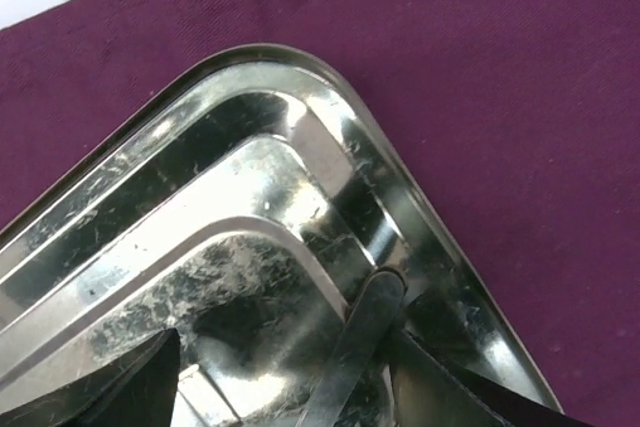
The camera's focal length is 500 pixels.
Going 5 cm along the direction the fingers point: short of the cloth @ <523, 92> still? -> No
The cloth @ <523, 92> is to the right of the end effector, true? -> Yes
